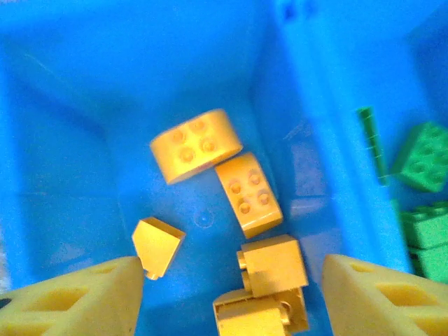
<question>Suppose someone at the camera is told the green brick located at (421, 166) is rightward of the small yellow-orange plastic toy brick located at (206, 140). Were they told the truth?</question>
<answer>yes</answer>
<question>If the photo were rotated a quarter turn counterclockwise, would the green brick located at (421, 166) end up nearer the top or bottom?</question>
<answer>top</answer>
